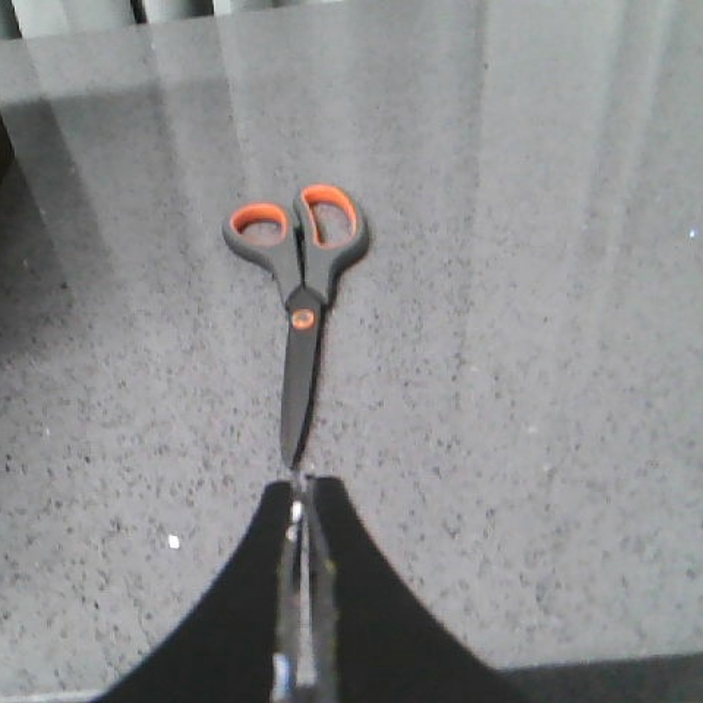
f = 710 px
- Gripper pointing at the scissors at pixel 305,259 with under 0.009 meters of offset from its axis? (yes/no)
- no
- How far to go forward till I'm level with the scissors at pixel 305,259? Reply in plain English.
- The gripper's remaining advance to be level with the scissors at pixel 305,259 is 26 centimeters.
